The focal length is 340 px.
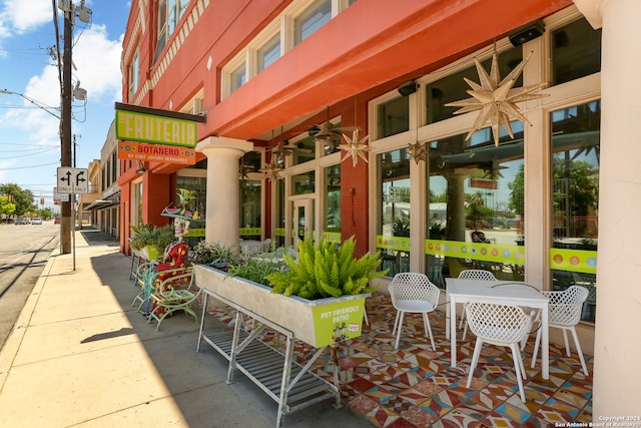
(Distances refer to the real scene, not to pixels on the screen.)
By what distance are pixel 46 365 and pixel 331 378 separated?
3.21 m

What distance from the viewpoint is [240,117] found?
20.6 ft

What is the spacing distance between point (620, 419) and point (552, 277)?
2920 mm

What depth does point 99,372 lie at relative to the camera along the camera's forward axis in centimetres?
368

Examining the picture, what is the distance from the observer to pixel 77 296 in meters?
7.08

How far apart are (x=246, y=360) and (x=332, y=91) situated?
3575 millimetres

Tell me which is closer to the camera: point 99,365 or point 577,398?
point 577,398

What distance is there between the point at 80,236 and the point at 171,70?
973 inches

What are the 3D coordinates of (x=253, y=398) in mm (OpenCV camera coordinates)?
(-610, 1689, 3133)

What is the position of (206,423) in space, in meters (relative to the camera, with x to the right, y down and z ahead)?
(-0.92, 1.69, 2.76)

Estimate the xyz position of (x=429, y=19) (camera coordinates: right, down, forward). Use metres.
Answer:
(1.00, -1.79, 3.14)

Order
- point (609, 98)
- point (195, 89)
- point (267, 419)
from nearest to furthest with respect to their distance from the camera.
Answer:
1. point (609, 98)
2. point (267, 419)
3. point (195, 89)

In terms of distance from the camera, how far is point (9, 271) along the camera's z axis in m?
10.3

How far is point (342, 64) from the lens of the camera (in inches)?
164

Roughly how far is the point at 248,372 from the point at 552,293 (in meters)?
3.51

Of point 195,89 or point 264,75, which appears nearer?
point 264,75

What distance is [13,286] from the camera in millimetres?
8242

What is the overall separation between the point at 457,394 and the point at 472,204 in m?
3.49

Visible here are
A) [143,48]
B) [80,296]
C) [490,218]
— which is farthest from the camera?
[143,48]

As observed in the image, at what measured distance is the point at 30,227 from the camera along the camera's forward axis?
1906 inches

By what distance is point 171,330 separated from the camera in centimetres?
506

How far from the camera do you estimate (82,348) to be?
14.3 ft

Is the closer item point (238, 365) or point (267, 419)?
point (267, 419)
